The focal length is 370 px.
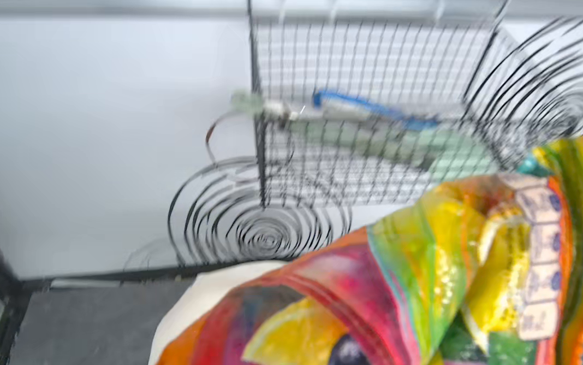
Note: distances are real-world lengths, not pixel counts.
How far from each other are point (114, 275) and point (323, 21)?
1.738ft

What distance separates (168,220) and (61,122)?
7.77 inches

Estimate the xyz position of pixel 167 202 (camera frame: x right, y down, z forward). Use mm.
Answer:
(-193, 33, 585)

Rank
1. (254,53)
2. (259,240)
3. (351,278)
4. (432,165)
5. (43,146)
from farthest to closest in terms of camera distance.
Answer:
(259,240) > (43,146) > (254,53) > (432,165) > (351,278)

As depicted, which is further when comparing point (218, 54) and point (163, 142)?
point (163, 142)

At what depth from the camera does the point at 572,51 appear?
478 mm

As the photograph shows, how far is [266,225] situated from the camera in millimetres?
639

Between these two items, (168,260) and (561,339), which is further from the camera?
(168,260)

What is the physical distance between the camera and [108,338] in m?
0.543

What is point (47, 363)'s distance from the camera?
51.7 centimetres

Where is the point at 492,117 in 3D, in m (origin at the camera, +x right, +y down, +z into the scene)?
(0.295, -0.086, 0.538)

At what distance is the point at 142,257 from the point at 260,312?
0.642 m

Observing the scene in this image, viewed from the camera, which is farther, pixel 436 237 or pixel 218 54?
pixel 218 54

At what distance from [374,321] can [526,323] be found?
0.128 ft

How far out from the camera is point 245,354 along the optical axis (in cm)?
6.7

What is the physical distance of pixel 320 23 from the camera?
389 millimetres

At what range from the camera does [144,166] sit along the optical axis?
0.538 meters

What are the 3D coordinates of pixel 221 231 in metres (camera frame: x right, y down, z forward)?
(-0.119, 0.082, 0.634)

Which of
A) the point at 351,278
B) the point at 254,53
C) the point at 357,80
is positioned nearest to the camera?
the point at 351,278

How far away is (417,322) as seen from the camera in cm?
7.2

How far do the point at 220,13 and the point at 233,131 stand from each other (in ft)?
0.528

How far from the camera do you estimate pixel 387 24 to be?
398 mm

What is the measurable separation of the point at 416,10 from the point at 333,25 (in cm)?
8.4
